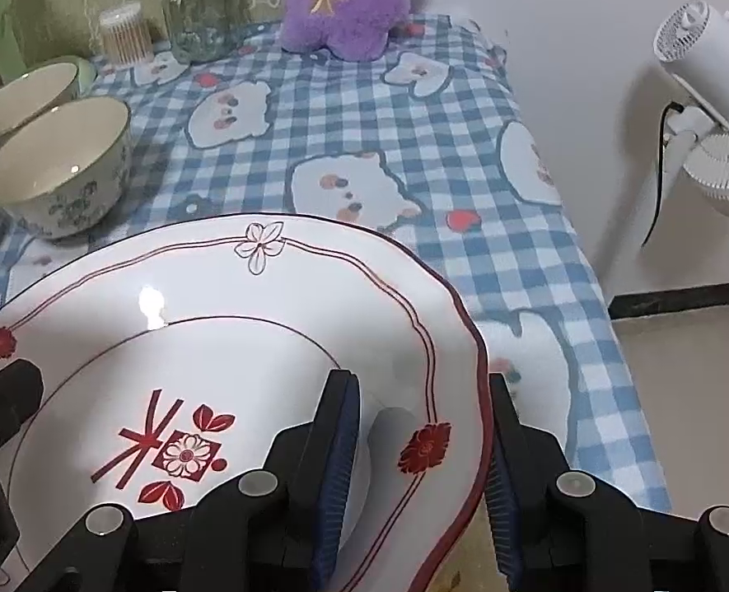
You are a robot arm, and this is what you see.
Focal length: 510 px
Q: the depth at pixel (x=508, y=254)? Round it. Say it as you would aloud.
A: thirty centimetres
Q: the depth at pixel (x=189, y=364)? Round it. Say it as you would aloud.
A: fifteen centimetres
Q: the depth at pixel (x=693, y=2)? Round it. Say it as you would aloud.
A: forty-one centimetres
